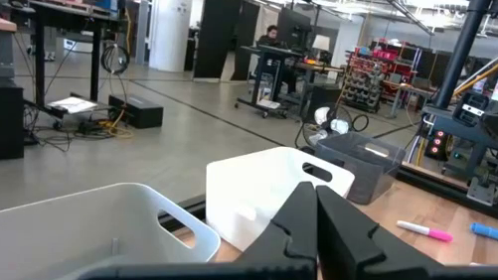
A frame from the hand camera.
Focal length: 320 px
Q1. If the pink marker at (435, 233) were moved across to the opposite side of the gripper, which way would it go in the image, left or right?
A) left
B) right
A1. A

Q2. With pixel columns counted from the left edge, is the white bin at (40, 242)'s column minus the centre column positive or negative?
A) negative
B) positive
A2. A

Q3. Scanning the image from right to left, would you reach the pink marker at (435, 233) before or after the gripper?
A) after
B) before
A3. B

